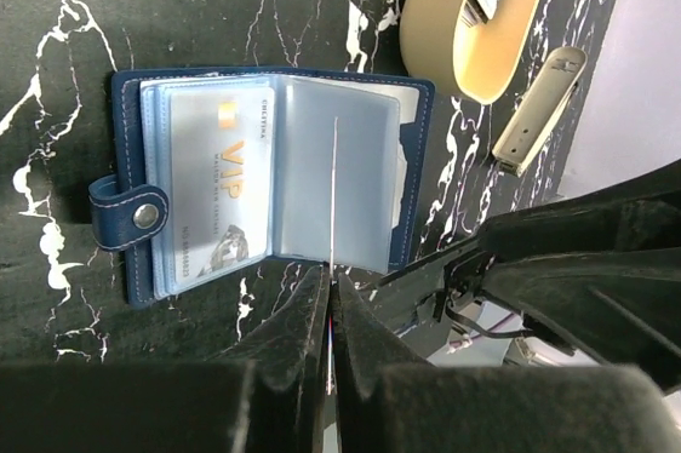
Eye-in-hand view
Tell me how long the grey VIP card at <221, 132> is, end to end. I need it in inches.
3.5 in
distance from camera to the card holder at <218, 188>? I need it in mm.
213 mm
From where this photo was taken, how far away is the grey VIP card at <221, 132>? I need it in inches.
8.1 in
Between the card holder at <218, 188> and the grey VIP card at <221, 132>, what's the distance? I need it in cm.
2.5 cm
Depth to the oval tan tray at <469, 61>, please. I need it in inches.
13.7 in
